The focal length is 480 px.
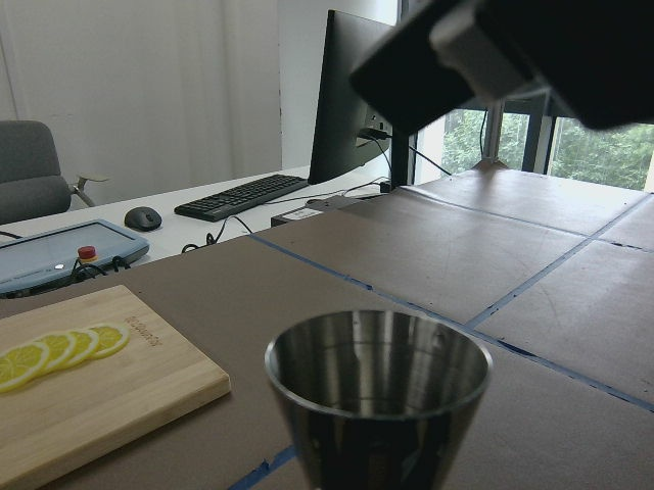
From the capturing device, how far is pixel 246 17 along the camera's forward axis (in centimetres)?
226.4

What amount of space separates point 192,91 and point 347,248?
7.344 ft

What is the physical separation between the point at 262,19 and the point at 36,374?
2161mm

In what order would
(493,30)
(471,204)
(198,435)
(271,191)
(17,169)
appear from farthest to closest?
(17,169), (271,191), (471,204), (198,435), (493,30)

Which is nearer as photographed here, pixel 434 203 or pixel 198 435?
pixel 198 435

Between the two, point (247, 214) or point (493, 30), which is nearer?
point (493, 30)

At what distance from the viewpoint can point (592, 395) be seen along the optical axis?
410 mm

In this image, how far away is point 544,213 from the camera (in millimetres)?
892

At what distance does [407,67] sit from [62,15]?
2.59 metres

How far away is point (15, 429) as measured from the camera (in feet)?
1.12

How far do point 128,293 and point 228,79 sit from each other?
2.13 metres

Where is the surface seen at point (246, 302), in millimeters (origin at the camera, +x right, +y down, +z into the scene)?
(-95, 65, 560)

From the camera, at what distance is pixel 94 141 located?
7.842 ft

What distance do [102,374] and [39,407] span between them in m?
0.05

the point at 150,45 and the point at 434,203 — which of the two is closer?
the point at 434,203

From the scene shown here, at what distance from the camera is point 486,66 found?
8.5cm

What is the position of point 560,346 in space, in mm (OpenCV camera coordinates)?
(235, 100, 480)

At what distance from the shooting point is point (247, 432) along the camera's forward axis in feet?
1.21

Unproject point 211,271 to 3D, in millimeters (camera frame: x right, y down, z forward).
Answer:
(-158, 32, 645)

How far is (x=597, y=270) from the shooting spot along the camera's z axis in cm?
65.4

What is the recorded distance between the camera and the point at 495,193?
1.03m

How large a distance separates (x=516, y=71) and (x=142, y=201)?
135.4 cm

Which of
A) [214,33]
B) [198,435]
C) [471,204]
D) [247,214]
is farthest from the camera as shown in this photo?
[214,33]
